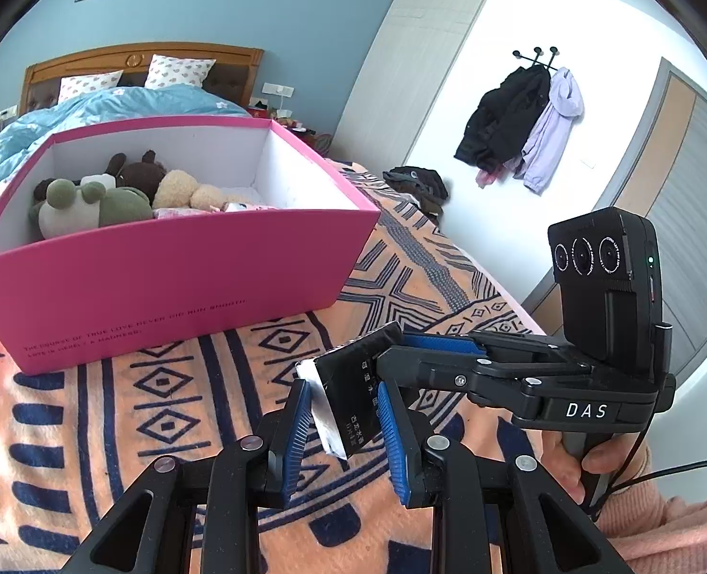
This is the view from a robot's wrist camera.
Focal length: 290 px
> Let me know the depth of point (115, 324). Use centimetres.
Looking through the camera, point (115, 324) is about 14.0cm away.
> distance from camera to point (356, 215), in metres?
The distance between the lens and point (356, 215) is 0.205m.
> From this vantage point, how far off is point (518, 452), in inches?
Point (518, 452) lies at roughly 8.8in from the camera.
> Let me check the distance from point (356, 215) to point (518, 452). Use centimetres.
The Euclidean distance from point (356, 215) to point (518, 452) measures 26.6cm.
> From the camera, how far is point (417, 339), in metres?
From where the picture was taken, point (417, 339) is about 0.160m away.
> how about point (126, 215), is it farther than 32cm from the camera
no
